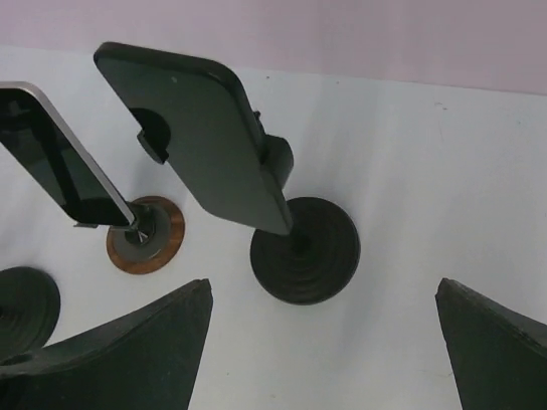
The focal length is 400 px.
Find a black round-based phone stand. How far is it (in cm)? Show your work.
Location: (305, 266)
Edge pixels: (266, 290), (347, 215)
Size in the image = √((347 − 266)² + (290 − 215)²) = 110 px
True size ≈ 11.0 cm
Depth = focal length × true size / size in the image = 400 × 11.0 / 110 = 40.0 cm
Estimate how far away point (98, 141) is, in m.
0.500
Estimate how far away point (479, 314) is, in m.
0.111
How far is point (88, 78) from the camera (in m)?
0.538
